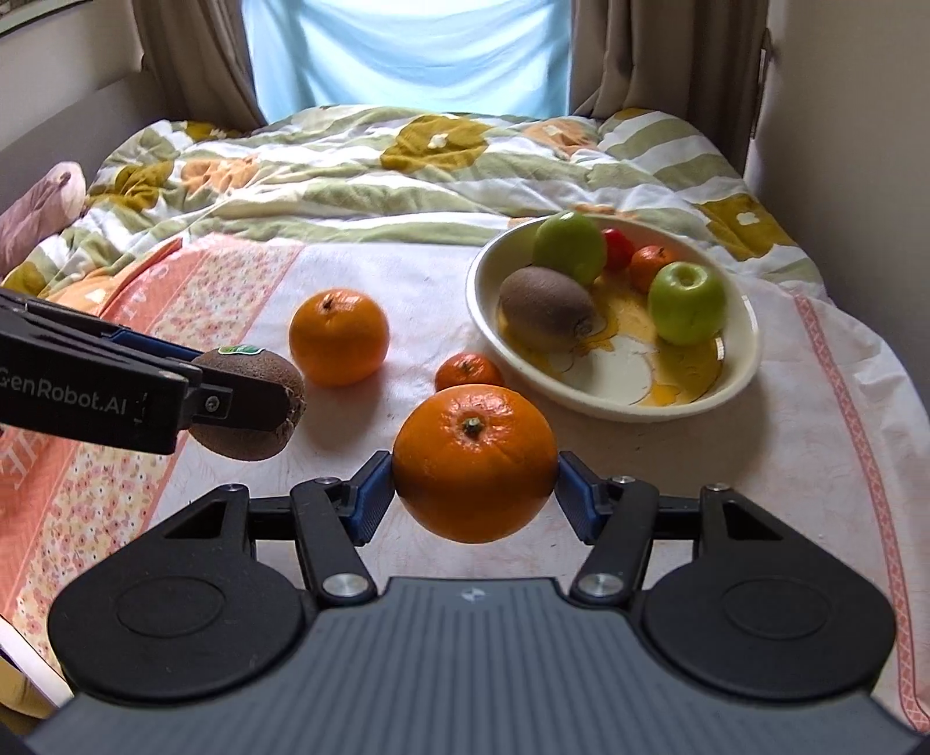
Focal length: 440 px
Operator: Can you tell whether the large orange seen at [476, 460] is broader than 10 cm?
A) No
B) Yes
Robot: A
Operator: Distance from the large orange seen at [476, 460] to the bowl seen at [602, 378]?
A) 59.0 cm
B) 8.1 cm
C) 30.4 cm
D) 15.7 cm
Robot: D
